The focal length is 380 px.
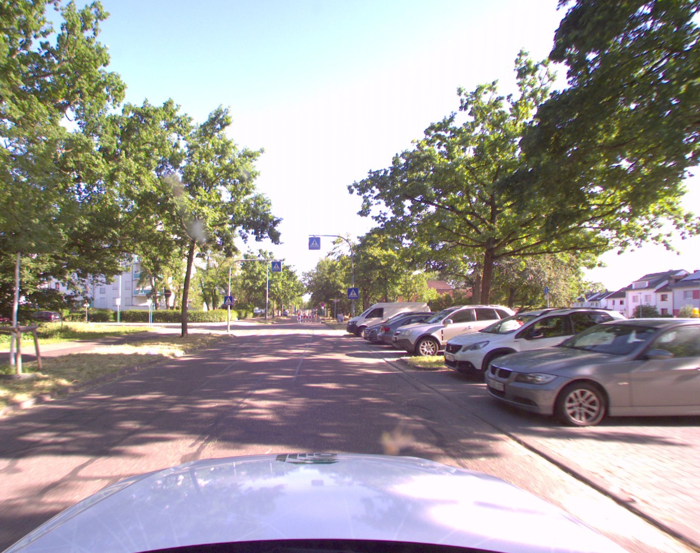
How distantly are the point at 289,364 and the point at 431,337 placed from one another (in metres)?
5.13

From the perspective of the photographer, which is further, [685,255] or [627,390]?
[685,255]

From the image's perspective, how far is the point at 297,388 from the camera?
7.04m

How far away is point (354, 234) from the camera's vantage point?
36610 mm

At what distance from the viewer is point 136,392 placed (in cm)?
663

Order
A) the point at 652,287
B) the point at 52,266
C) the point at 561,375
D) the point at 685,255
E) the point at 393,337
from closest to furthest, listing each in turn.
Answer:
1. the point at 561,375
2. the point at 393,337
3. the point at 52,266
4. the point at 685,255
5. the point at 652,287

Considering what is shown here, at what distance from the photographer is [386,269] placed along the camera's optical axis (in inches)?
1418

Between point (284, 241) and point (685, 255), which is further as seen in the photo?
point (284, 241)

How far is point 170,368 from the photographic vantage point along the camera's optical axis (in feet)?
32.7

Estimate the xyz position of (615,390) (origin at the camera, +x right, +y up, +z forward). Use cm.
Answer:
(346, -152, 539)

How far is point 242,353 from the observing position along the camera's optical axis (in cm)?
1343

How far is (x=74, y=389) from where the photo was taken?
22.4 ft

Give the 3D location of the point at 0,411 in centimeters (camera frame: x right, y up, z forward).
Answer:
(-552, -209, 509)

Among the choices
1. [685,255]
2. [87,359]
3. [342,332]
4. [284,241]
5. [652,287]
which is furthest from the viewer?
[652,287]

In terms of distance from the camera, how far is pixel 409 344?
1291 cm

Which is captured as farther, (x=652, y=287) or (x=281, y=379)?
(x=652, y=287)

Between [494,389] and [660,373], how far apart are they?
200 centimetres

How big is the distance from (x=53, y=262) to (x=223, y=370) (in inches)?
499

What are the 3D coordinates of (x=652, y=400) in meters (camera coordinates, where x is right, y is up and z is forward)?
(3.94, -1.65, 5.42)

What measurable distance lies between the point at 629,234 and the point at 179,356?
18887 mm

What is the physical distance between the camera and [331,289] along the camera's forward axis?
58.9 metres

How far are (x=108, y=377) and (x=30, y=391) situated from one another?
230 cm

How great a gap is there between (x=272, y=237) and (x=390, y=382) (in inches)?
577
